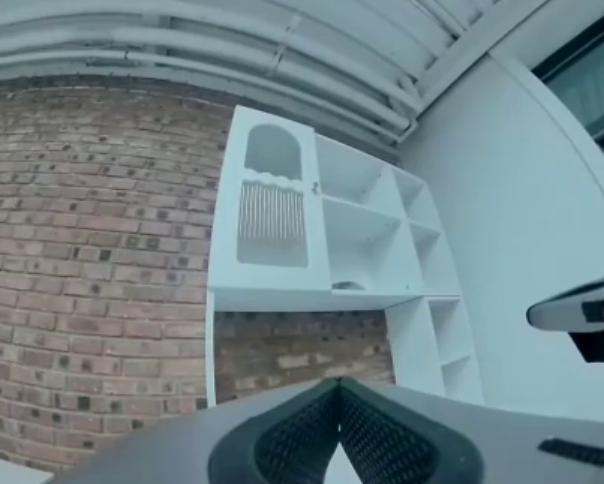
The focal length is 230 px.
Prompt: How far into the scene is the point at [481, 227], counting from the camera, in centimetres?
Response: I'd say 102.7cm.

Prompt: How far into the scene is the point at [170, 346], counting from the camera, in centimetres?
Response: I'd say 63.3cm.

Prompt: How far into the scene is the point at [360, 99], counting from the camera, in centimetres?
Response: I'd say 131.2cm.

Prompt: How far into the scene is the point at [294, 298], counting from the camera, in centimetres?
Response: I'd say 61.9cm.

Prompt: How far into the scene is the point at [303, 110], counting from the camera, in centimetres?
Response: I'd say 145.7cm.

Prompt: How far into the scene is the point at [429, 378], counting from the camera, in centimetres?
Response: I'd say 63.2cm.

